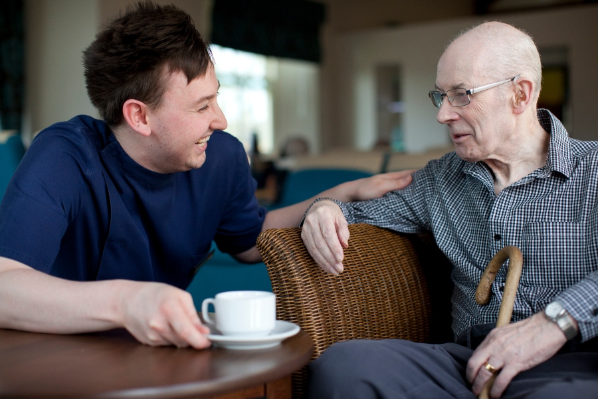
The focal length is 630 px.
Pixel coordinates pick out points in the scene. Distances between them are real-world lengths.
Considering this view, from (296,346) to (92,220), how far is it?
1.95ft

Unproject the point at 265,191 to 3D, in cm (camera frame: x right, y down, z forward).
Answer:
(-26, -7, 495)

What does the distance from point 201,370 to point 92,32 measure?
520 cm

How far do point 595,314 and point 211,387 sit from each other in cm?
70

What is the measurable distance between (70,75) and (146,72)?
471 cm

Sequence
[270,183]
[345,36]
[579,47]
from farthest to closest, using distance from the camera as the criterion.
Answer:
[345,36] > [579,47] > [270,183]

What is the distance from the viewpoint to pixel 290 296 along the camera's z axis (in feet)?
3.96

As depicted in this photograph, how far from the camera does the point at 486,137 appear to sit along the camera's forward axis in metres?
1.34

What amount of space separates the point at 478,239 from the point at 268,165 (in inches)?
162

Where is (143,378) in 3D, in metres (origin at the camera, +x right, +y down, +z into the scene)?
(-0.18, 0.21, 0.73)

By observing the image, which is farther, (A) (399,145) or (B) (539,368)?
(A) (399,145)

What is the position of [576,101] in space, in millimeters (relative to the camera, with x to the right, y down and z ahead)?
(3400, -1201, 7695)

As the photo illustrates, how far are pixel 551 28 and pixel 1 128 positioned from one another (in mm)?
6337

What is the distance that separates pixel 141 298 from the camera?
2.78ft

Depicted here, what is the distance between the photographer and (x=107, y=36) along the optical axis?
124cm

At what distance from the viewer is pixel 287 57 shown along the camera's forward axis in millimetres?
8141

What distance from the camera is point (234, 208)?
1.57 metres

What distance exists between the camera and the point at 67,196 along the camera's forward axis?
3.79ft

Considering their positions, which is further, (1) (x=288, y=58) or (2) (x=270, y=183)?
(1) (x=288, y=58)

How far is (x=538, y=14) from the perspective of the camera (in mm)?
7820

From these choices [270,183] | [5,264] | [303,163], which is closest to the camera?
[5,264]

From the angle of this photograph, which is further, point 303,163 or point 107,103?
point 303,163

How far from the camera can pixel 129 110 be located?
127 centimetres
